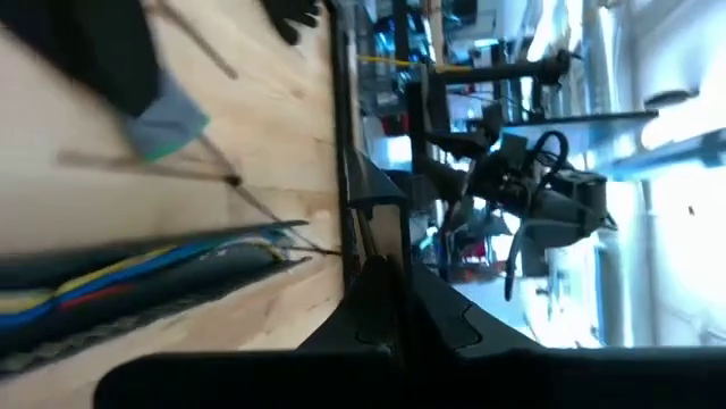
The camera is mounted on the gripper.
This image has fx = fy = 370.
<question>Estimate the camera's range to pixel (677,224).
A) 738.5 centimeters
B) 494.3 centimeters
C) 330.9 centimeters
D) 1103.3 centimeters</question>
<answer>C</answer>
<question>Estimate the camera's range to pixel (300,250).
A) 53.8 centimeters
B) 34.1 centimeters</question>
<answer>A</answer>
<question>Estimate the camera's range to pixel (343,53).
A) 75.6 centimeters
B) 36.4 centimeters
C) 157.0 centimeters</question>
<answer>A</answer>
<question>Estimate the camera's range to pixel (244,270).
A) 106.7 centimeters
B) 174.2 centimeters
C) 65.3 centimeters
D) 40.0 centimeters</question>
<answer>D</answer>
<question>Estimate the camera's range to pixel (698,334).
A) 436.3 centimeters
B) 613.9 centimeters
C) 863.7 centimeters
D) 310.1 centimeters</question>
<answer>D</answer>
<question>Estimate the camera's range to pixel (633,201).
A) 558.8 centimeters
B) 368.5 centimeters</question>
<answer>B</answer>
